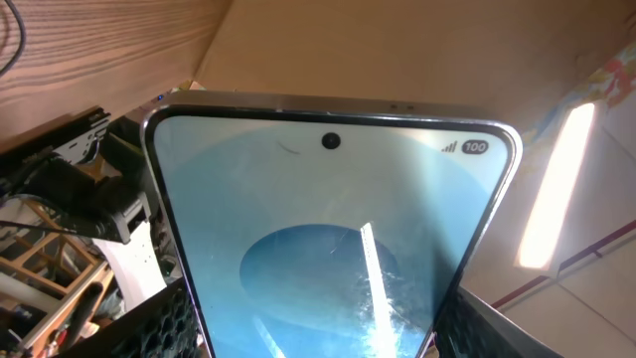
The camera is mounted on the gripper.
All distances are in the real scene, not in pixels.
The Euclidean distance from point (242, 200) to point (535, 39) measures 87.0 centimetres.
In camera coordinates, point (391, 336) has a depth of 9.1 centimetres.
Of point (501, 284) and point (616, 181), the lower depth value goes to point (616, 181).
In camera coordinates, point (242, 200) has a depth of 6.8 centimetres.
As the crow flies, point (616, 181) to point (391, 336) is 283.7 centimetres.
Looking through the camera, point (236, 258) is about 7.6 centimetres away.
